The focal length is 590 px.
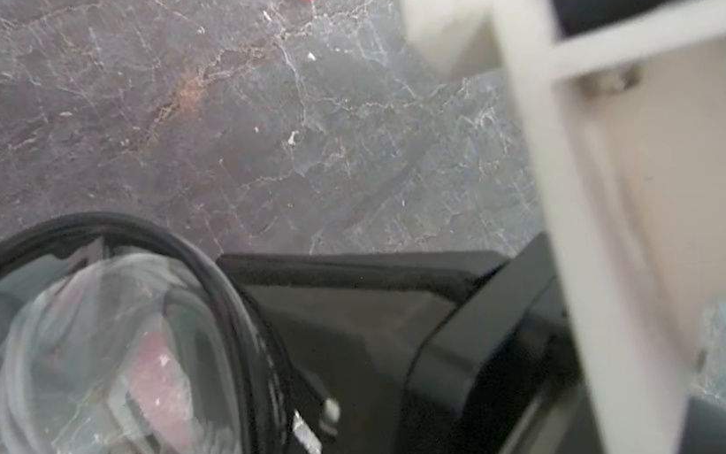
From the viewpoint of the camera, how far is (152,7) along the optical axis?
0.240 meters

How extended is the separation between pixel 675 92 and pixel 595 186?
0.015 meters

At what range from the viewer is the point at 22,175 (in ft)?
0.619

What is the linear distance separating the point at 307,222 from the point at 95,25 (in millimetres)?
122

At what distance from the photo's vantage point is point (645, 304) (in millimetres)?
88

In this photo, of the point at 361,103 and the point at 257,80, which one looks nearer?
the point at 257,80

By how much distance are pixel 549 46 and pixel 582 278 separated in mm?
28

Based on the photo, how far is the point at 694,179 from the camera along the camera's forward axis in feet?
0.294

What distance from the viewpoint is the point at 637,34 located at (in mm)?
79

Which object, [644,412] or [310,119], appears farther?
[310,119]

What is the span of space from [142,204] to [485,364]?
16.0cm

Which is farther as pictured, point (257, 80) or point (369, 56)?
point (369, 56)

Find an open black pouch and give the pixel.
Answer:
[69,450]

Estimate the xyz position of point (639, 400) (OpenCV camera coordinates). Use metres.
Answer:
(0.032, 0.019, 0.083)

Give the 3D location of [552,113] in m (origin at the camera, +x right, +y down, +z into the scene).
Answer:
(0.023, -0.014, 0.083)

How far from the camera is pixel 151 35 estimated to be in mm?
237

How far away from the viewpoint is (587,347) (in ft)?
0.276

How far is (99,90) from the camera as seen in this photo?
0.215 m
